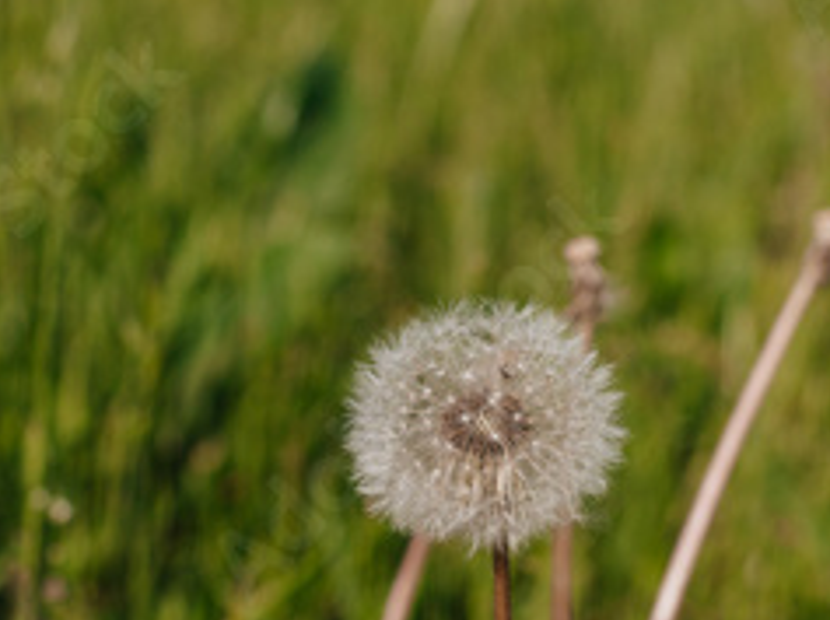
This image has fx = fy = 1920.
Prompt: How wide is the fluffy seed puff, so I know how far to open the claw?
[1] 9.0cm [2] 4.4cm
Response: 2

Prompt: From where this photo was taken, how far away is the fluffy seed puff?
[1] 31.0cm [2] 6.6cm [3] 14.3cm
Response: 1

